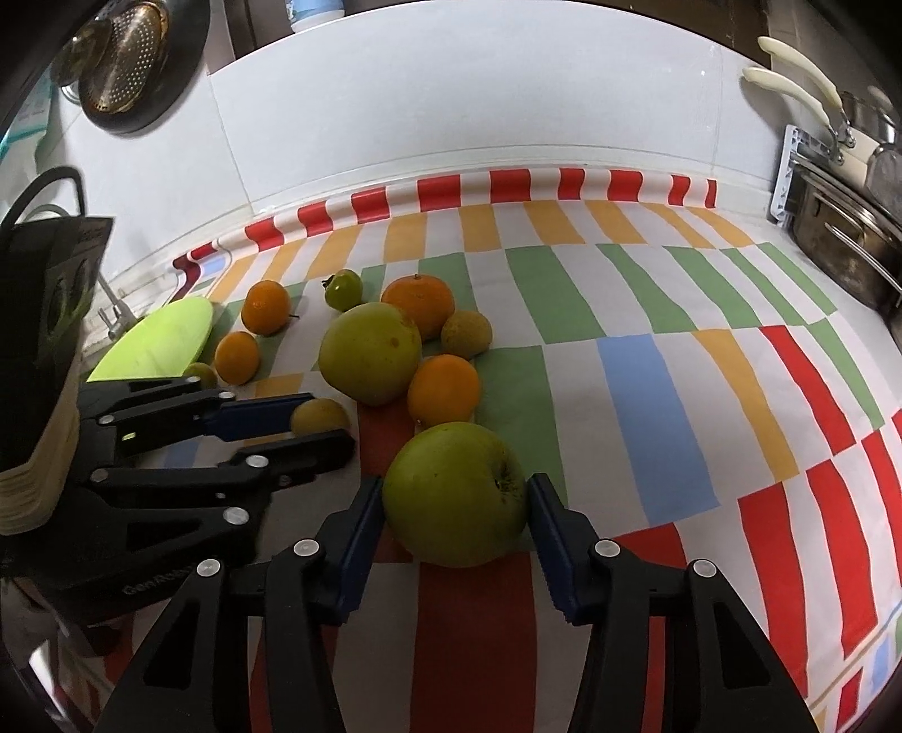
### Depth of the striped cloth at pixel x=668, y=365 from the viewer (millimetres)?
Maybe 168 millimetres.

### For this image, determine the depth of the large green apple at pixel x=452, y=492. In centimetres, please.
9.2 centimetres.

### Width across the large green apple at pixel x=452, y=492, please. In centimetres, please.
Around 4.3 centimetres across.

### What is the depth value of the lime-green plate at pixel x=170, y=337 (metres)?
Roughly 0.248 metres.

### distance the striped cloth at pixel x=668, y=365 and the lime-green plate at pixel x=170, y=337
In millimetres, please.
I get 402 millimetres.

